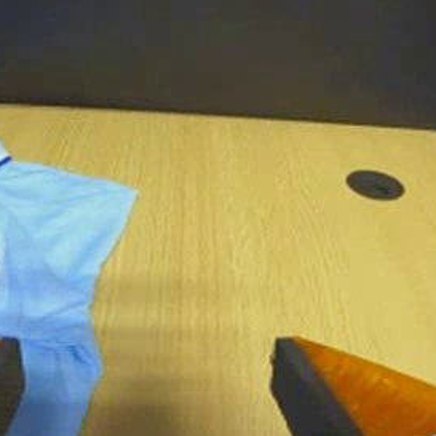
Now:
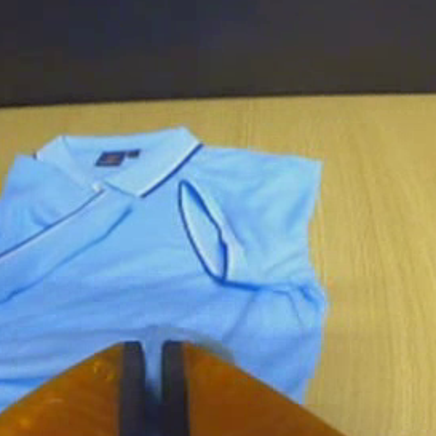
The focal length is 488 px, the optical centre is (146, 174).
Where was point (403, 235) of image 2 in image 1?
[214, 287]
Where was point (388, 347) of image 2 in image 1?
[174, 429]
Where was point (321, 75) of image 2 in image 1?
[155, 89]
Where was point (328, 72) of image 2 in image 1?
[163, 86]
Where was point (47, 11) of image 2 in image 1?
out of view
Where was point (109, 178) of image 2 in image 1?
out of view
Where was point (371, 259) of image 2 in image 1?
[167, 314]
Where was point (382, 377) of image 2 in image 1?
out of view
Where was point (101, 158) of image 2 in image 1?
out of view
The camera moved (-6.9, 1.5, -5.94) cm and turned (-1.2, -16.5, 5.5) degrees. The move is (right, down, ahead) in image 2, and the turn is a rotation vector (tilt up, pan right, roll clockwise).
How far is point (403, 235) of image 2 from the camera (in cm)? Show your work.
Match in image 1: (214, 287)
Lens distortion: too large to triangulate
Estimated depth ~ 36.1 cm
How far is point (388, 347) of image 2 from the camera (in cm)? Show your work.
Match in image 1: (174, 429)
Lens distortion: too large to triangulate
Estimated depth ~ 27.3 cm
